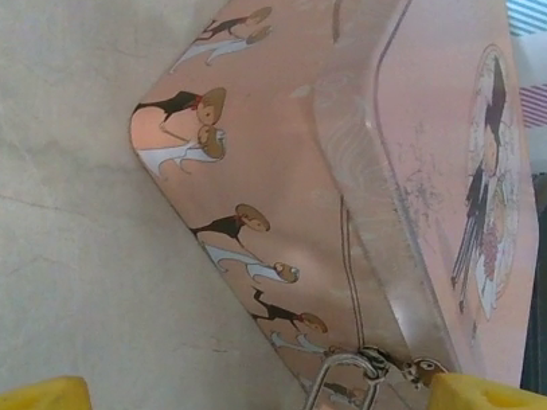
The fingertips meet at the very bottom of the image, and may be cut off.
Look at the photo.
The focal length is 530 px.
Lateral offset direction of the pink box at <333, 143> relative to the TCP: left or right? right
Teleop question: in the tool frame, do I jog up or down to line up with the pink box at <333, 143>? Up.
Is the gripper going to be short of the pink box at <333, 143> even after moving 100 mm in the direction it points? Nope.
